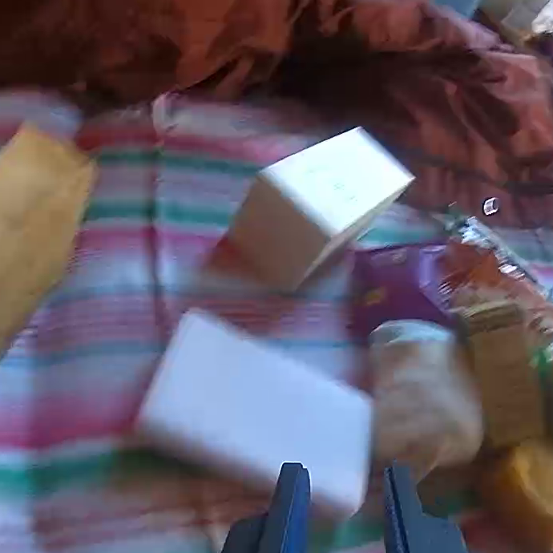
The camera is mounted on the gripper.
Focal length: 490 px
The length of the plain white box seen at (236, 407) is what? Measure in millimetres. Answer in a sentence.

The span of the plain white box seen at (236, 407) along its longest direction is 97 millimetres.

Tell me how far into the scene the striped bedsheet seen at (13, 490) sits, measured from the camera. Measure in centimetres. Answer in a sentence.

Seen from the camera, the striped bedsheet seen at (13, 490) lies at a depth of 15.0 centimetres.

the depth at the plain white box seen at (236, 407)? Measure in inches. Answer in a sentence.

The estimated depth of the plain white box seen at (236, 407) from the camera is 7.6 inches.

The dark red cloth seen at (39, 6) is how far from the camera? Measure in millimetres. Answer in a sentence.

The dark red cloth seen at (39, 6) has a depth from the camera of 180 millimetres.

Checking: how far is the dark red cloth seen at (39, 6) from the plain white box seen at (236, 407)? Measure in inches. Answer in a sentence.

The plain white box seen at (236, 407) lies at a distance from the dark red cloth seen at (39, 6) of about 9.6 inches.

